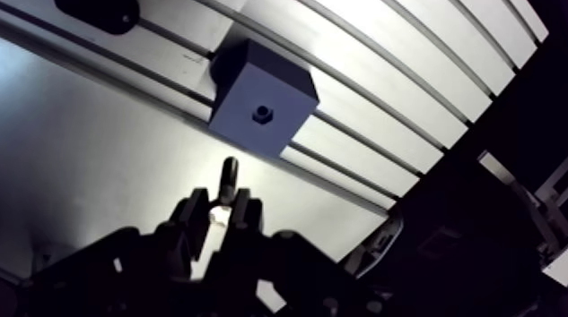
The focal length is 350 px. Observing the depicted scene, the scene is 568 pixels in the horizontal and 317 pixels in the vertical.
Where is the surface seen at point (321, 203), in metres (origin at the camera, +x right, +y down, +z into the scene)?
(0.050, 0.061, 0.457)

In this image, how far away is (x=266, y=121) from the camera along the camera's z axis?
1.021 ft

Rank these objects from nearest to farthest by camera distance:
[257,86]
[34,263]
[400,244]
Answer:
[257,86] → [34,263] → [400,244]

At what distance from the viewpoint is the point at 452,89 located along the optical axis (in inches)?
14.73

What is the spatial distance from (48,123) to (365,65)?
383 mm

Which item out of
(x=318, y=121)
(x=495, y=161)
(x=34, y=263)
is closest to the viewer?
(x=318, y=121)

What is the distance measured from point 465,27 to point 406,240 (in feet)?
6.326

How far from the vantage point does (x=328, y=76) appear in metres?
0.360

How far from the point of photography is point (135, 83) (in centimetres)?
35.1

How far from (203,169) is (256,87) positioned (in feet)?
0.532

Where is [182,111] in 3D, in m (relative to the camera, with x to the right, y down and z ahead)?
(-0.115, -0.054, 0.378)

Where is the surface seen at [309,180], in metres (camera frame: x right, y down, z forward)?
(0.032, 0.028, 0.435)

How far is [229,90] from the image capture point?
0.290m

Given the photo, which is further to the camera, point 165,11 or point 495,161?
point 495,161

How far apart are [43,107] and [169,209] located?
21.9 cm

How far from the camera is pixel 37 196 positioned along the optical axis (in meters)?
0.421

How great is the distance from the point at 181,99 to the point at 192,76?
3.2 centimetres

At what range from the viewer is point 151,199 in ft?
1.422

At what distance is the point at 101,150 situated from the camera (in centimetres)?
38.4

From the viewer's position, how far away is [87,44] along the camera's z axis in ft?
1.047

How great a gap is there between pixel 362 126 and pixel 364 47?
0.328ft

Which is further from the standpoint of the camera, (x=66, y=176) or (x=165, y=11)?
(x=66, y=176)

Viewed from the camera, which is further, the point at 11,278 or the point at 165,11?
the point at 11,278
